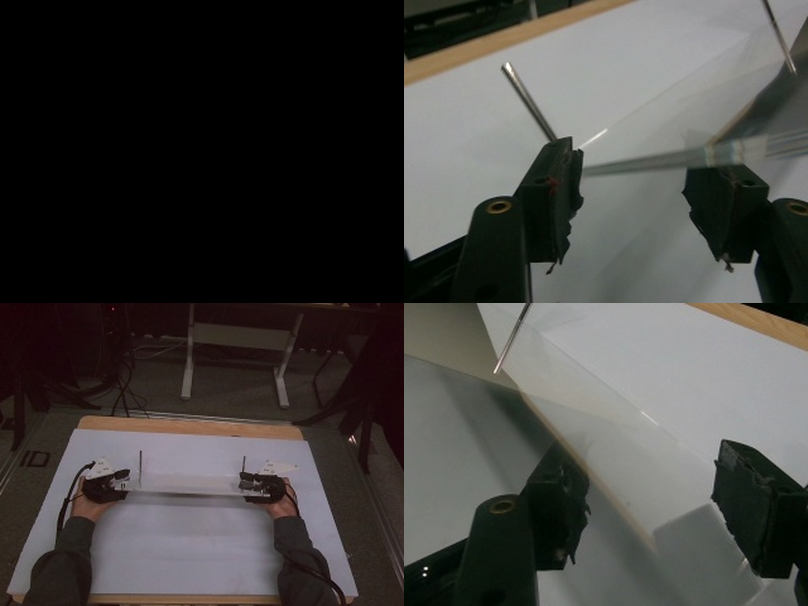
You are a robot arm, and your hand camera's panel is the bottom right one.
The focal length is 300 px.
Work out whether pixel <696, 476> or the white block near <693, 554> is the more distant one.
pixel <696, 476>
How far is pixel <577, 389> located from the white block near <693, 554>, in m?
0.161m
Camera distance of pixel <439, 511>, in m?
0.184m
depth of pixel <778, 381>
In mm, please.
234mm
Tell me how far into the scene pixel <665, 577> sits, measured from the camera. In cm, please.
14.5cm
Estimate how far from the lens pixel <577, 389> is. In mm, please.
252mm
